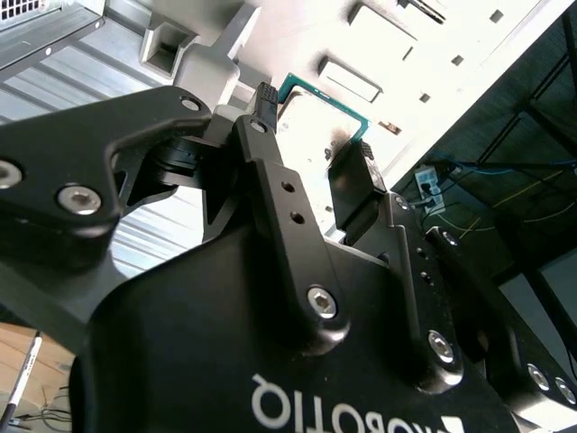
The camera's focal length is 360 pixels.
Q1. how far point (x=224, y=266) from the cpu at (x=318, y=114)
Reply in plain English.
A1. The distance from point (x=224, y=266) to the cpu at (x=318, y=114) is 9.8 centimeters.

Q2. how far point (x=263, y=22) from point (x=123, y=73)
Reply in plain English.
A2. The distance from point (x=263, y=22) to point (x=123, y=73) is 13.9 centimeters.

Q3. how far point (x=101, y=25) from point (x=330, y=383)
Reply in plain English.
A3. The distance from point (x=101, y=25) to point (x=330, y=383) is 33.8 centimeters.

Q4. how far point (x=411, y=412) from point (x=447, y=171)
Reply in plain English.
A4. The distance from point (x=411, y=412) to point (x=447, y=171) is 137.9 centimeters.

Q5. Need depth of point (x=411, y=412) from the camera. Reply in plain English.
A5. From the lens, point (x=411, y=412) is about 6.9 centimeters away.

Q6. Depth-wise, point (x=330, y=383) or the cpu at (x=318, y=114): which comes first? Reply in plain English.
A6. Between point (x=330, y=383) and the cpu at (x=318, y=114), the one more in the foreground is point (x=330, y=383).

